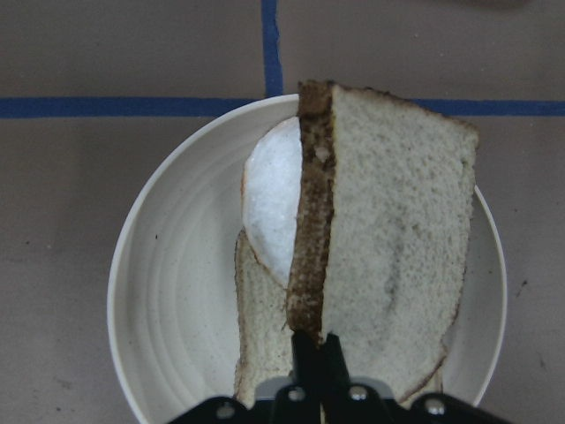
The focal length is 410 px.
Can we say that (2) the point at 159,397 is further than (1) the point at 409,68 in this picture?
No

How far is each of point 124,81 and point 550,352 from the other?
0.294m

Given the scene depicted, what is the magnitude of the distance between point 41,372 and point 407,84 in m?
0.244

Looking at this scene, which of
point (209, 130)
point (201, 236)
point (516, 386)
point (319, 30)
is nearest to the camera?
point (209, 130)

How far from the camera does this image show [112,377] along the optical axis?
201 millimetres

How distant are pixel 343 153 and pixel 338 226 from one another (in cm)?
2.8

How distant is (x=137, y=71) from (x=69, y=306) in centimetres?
12.1

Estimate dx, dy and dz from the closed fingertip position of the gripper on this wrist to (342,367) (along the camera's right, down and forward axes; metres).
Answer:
(0.007, -0.008, -0.030)

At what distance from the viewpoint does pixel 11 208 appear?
193 mm

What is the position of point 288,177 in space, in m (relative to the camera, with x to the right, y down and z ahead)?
(0.002, -0.016, 0.192)

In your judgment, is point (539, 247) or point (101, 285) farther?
point (539, 247)

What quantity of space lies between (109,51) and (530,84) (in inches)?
9.77

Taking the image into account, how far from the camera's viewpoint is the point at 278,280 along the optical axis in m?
0.193

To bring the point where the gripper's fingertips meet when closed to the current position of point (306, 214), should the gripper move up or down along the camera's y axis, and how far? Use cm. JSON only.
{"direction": "up", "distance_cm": 5.7}

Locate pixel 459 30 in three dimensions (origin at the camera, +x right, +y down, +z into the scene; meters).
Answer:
(0.106, -0.110, 0.248)

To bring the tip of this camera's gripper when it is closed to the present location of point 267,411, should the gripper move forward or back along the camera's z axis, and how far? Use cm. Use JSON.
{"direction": "back", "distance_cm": 5.2}

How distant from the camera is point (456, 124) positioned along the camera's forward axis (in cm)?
16.9

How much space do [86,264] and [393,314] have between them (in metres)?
0.146

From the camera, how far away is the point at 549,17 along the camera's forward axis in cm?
26.3

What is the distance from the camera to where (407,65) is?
24.0 centimetres

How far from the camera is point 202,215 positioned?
0.207 m

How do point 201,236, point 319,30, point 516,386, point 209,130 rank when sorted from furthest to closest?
point 516,386, point 319,30, point 201,236, point 209,130

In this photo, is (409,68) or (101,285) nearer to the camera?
(101,285)

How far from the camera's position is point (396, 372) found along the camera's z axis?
18.3 centimetres

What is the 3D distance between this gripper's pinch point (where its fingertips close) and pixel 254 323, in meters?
0.044

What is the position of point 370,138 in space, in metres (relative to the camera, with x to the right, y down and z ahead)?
(0.033, -0.028, 0.156)

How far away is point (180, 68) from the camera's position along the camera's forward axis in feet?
0.696
